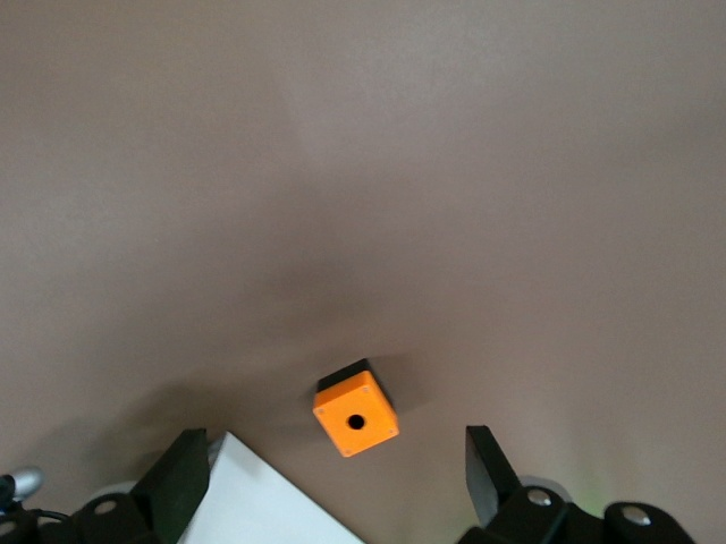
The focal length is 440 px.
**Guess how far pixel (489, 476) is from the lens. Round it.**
about 12cm

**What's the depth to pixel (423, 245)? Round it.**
about 51cm

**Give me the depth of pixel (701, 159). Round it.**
about 48cm

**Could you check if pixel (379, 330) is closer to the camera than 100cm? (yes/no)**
yes

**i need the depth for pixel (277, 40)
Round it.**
about 44cm

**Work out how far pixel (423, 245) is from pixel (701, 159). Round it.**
about 32cm

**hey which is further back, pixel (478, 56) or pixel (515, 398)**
pixel (515, 398)

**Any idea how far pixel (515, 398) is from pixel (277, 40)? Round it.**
about 51cm

